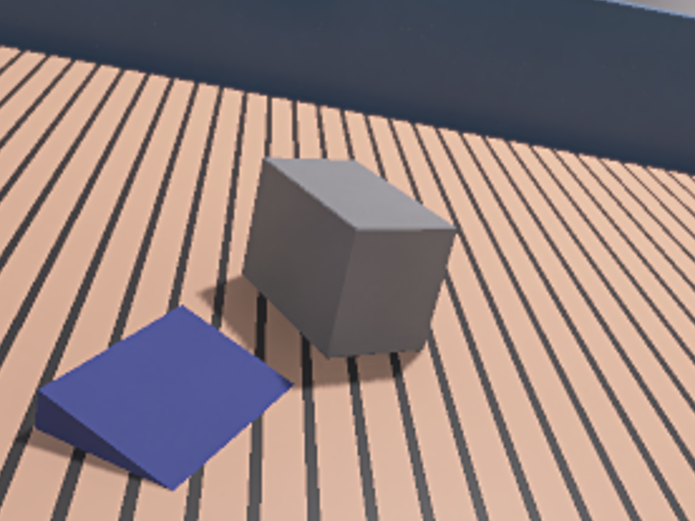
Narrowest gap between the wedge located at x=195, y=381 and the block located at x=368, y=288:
1.1 inches
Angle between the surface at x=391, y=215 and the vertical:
89°
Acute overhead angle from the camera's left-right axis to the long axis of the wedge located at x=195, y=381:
68°
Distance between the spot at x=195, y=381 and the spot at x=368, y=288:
3.3 inches
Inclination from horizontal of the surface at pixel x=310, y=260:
90°
